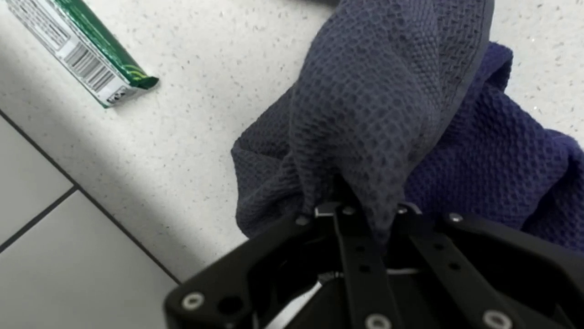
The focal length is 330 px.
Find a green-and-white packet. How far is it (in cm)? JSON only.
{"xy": [98, 59], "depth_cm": 24.6}
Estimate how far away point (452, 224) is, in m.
0.113
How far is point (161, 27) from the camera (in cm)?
24.9
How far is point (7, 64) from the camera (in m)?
0.283
